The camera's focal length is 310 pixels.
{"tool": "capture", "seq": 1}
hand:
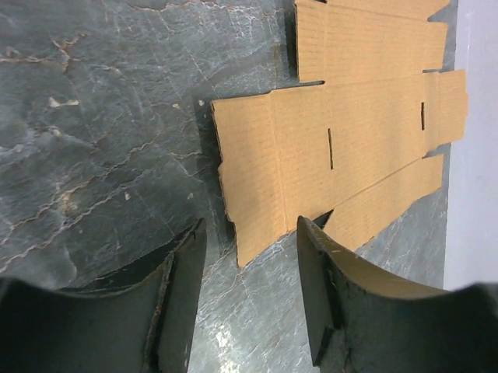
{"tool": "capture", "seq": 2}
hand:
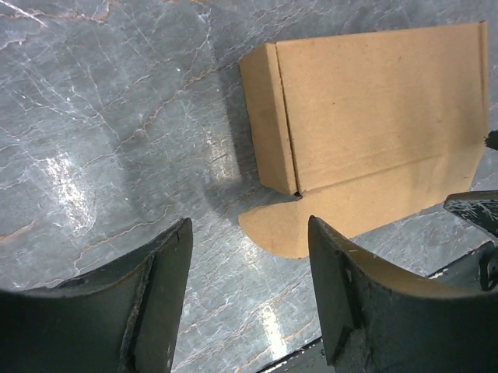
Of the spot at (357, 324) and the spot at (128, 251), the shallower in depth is the spot at (357, 324).
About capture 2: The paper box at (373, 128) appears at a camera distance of 8.0in.
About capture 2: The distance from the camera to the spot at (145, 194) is 8.1in.
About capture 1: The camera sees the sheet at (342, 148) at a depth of 9.1in.
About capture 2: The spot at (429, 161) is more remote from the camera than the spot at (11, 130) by 2.2in.
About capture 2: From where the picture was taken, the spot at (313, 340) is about 11.1in away.
